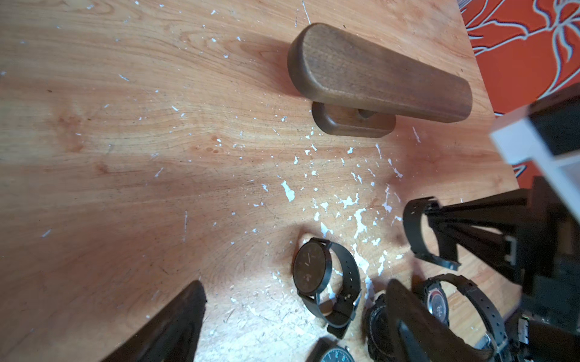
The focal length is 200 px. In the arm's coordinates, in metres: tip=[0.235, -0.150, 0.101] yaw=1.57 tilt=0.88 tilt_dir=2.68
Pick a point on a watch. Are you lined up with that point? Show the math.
Watch: at (313, 261)
Where the gripper would land if it went straight down: (244, 268)
Gap right in the picture ≈ 0.050 m
Gap up in the picture ≈ 0.004 m
Picture right, in the arm's axes = (cos(yaw), sin(yaw)) = (cos(1.57), sin(1.57)) = (0.001, 1.000)
Picture up, in the arm's axes = (-sin(yaw), cos(yaw)) = (-1.000, 0.001)
Move = gap right · picture right + gap up · picture up = 0.050 · (0.001, 1.000) + 0.004 · (-1.000, 0.001) = (-0.004, 0.050) m
New position = tip + move = (0.235, -0.150) + (-0.004, 0.050) = (0.231, -0.100) m
Distance to move = √((-0.004)² + 0.050²) = 0.050 m
Lined up (within 0.02 m)? 0.050 ≥ 0.02, so no
